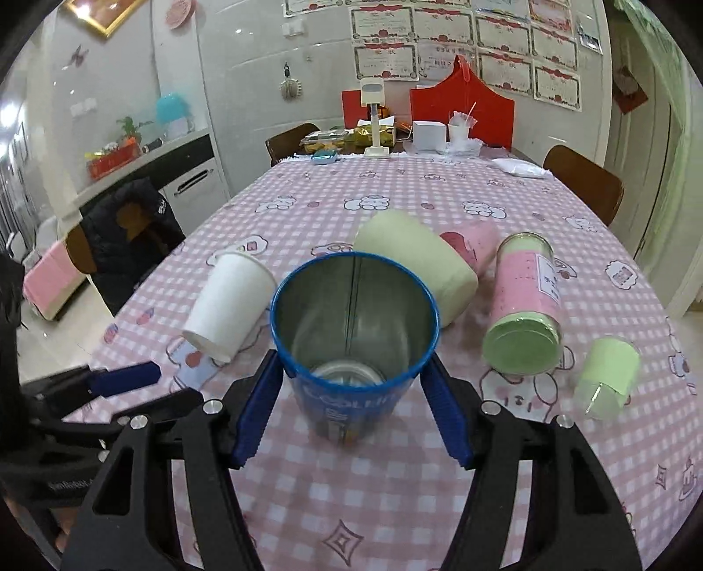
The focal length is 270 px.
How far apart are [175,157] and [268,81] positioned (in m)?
0.581

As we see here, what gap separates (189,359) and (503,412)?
0.264 m

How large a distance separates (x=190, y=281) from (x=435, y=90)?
0.993 m

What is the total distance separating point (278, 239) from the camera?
0.384 metres

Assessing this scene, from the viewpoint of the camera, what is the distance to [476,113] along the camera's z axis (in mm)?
772

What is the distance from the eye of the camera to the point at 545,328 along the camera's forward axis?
0.488 feet

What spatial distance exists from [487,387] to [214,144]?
162.0 cm

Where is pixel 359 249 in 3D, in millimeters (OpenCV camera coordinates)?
(9, -35, 250)

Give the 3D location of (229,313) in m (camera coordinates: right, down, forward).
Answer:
(-0.100, 0.022, 0.211)

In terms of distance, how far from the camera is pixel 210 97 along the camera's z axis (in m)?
1.056

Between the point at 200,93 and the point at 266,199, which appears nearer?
the point at 266,199

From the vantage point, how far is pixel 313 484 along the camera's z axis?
0.145 m

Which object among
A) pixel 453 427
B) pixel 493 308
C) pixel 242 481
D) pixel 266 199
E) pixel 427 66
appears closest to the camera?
pixel 453 427

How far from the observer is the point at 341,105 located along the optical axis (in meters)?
1.037

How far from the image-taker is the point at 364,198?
0.467m

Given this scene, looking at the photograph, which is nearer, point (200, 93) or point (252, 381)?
point (252, 381)

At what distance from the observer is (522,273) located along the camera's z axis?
18.9cm

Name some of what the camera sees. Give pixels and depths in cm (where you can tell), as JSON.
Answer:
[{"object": "green lid", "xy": [522, 345], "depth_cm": 16.5}, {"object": "red paper bag", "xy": [494, 110], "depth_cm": 74.5}, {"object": "small pale green cup", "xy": [606, 377]}, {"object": "pink cup", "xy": [470, 242], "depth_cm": 23.9}, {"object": "pale green tumbler", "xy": [418, 263], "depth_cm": 21.0}]
